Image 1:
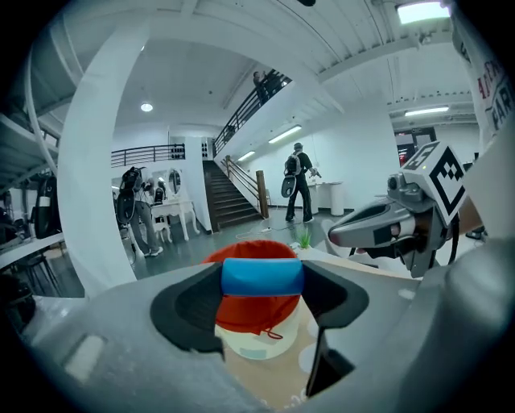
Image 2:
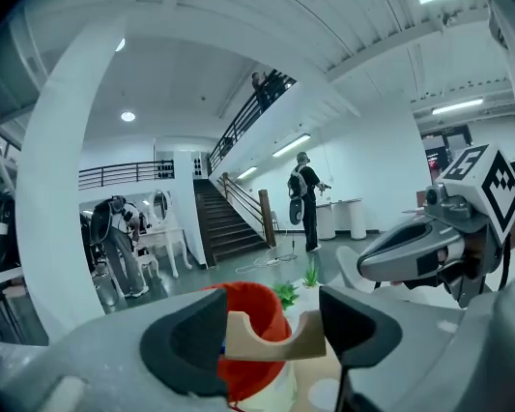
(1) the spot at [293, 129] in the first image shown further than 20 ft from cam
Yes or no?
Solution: no
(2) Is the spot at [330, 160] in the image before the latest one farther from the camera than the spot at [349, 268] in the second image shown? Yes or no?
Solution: yes
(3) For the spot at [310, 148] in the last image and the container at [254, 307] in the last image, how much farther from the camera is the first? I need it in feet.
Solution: 10.3
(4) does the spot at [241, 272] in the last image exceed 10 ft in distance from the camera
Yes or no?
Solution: no
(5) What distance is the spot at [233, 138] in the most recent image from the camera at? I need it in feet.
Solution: 15.0
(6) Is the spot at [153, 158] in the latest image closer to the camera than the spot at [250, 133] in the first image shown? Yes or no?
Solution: no
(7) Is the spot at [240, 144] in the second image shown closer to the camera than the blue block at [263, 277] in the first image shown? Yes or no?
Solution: no
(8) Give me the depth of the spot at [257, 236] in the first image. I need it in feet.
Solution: 6.8
